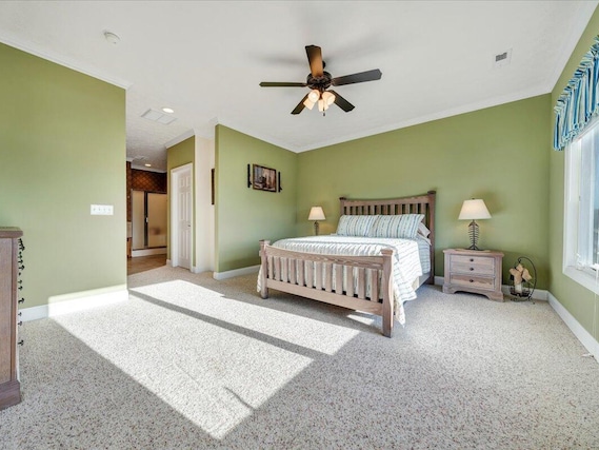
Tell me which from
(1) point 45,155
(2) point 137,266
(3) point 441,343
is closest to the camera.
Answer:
(3) point 441,343

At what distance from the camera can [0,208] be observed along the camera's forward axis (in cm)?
207

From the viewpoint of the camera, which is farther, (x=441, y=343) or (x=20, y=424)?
(x=441, y=343)

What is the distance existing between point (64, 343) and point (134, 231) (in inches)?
210

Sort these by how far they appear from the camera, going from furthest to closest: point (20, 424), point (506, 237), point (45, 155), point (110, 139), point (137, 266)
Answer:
point (137, 266) > point (506, 237) > point (110, 139) > point (45, 155) > point (20, 424)

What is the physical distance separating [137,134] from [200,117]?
1531 mm

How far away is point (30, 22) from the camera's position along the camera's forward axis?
195cm

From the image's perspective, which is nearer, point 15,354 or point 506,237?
point 15,354

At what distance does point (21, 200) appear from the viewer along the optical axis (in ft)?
7.14

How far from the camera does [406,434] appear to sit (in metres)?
1.09

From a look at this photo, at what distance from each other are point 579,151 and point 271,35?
302cm

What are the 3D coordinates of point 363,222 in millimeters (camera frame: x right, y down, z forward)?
(1024, -34, 3923)

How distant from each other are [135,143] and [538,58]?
6224 millimetres

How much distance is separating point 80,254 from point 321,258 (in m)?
2.58

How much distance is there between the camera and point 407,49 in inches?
91.5

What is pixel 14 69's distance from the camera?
2.15 meters

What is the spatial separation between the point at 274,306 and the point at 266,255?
0.60 metres

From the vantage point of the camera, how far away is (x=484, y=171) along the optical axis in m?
3.40

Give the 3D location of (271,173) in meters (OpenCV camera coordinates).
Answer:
(-0.58, -1.03, 4.82)

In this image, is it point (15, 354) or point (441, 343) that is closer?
point (15, 354)

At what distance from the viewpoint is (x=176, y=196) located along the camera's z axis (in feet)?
17.0

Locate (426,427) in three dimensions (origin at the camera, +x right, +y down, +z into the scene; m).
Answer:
(0.58, 0.93, 1.13)

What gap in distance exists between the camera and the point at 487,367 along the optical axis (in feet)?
5.25
